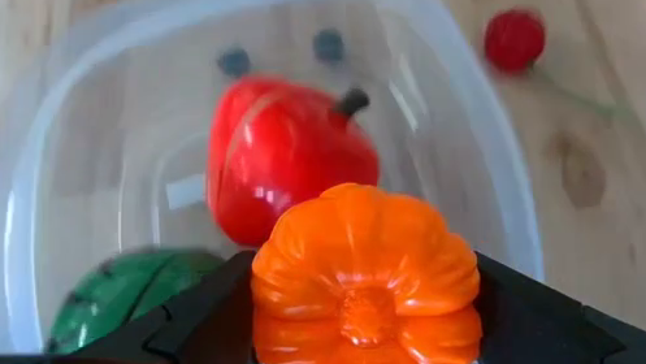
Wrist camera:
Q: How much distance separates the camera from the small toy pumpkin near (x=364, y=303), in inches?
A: It's about 3.3 inches away.
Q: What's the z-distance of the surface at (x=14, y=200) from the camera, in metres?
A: Around 0.195 metres.
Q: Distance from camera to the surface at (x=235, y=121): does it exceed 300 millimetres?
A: Nope.
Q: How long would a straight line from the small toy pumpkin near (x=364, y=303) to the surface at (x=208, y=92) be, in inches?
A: About 5.9 inches apart.
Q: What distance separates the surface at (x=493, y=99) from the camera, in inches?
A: 7.2 inches from the camera.
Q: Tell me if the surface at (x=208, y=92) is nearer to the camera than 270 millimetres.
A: Yep.
